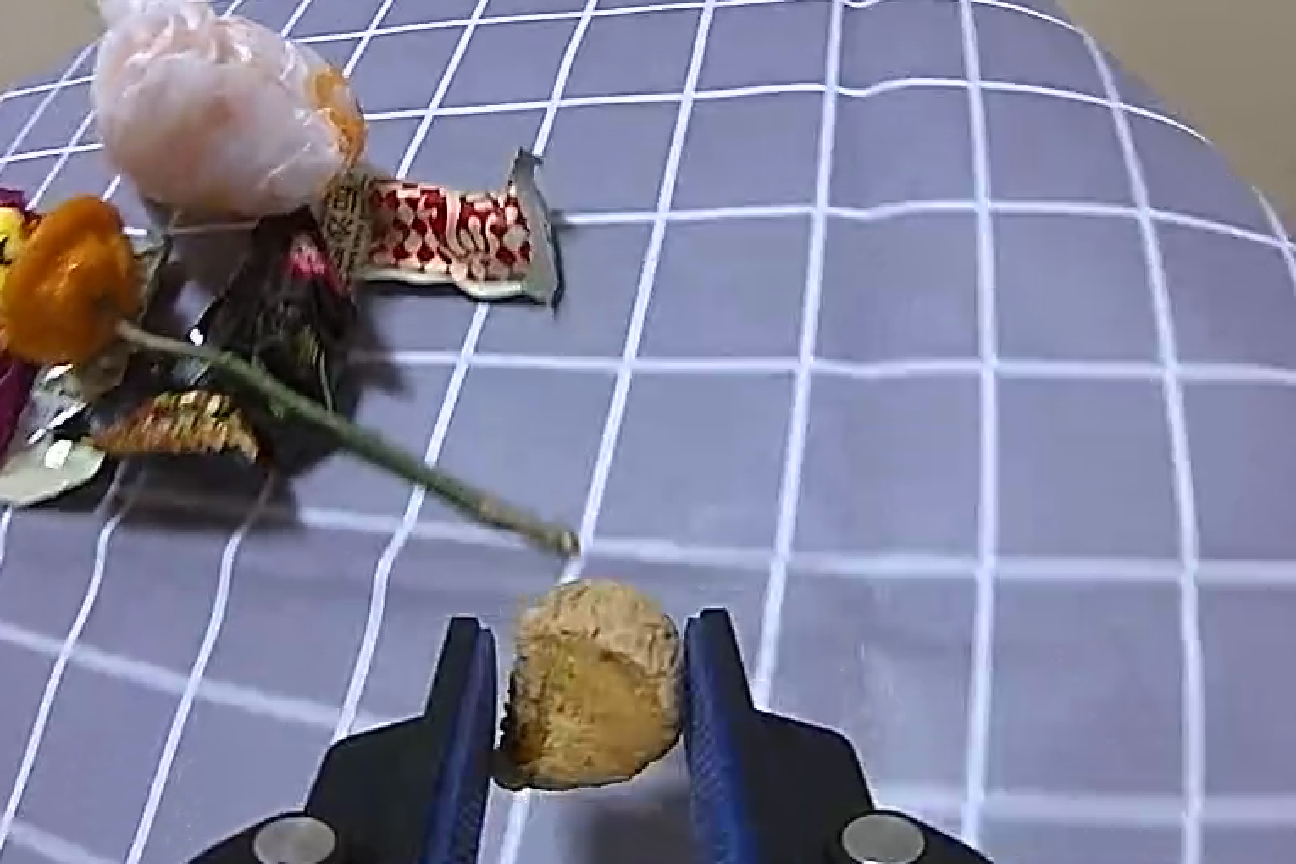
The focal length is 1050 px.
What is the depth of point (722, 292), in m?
0.201
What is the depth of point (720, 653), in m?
0.112
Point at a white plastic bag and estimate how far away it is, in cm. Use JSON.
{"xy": [219, 116], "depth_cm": 19.8}
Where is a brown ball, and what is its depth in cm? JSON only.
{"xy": [595, 703], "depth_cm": 11.3}
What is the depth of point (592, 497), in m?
0.182
